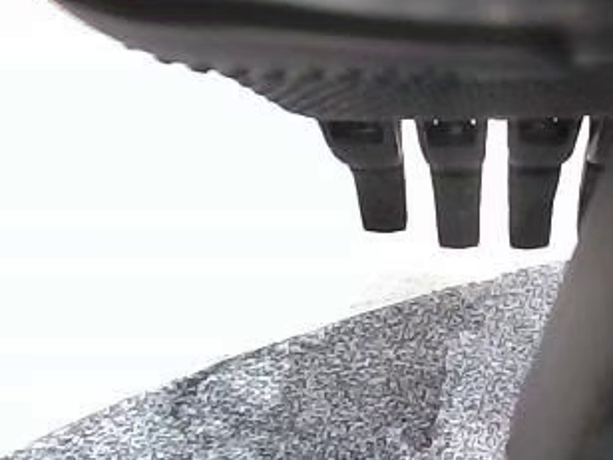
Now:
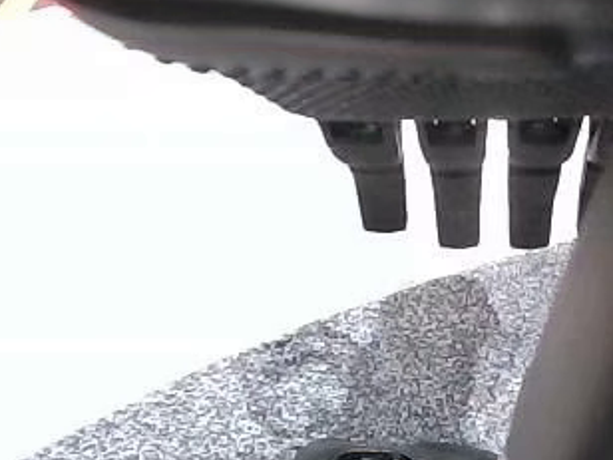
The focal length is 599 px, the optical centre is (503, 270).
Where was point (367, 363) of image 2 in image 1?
[291, 403]
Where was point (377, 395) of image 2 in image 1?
[301, 439]
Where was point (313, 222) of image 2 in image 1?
[237, 247]
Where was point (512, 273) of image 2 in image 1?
[453, 306]
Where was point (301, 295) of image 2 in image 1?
[220, 329]
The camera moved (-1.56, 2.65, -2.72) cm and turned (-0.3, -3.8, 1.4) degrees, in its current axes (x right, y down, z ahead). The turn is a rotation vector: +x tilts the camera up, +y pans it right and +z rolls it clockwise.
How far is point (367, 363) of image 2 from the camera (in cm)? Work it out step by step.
Same point in image 1: (291, 403)
Lens distortion: small
Without the rotation = (291, 403) rotated by (0.3, 3.8, -1.4) degrees = (338, 402)
Shift in y = 402 - 363 = 39 px
Pixels from centre = 402 - 270 = 132 px
Depth = (focal length · move down - pixels from centre · move ahead) / shift = (599 · 2.65 - 132 · (-2.72)) / 39 = (1587.35 - (-359.04)) / 39 = 1946.39 / 39 = 49.9 cm
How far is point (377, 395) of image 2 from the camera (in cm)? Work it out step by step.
Same point in image 1: (301, 439)
Lens distortion: small
Without the rotation = (301, 439) rotated by (0.3, 3.8, -1.4) degrees = (349, 437)
Shift in y = 437 - 395 = 42 px
Pixels from centre = 437 - 270 = 167 px
Depth = (focal length · move down - pixels from centre · move ahead) / shift = (599 · 2.65 - 167 · (-2.72)) / 42 = (1587.35 - (-454.24)) / 42 = 2041.59 / 42 = 48.6 cm
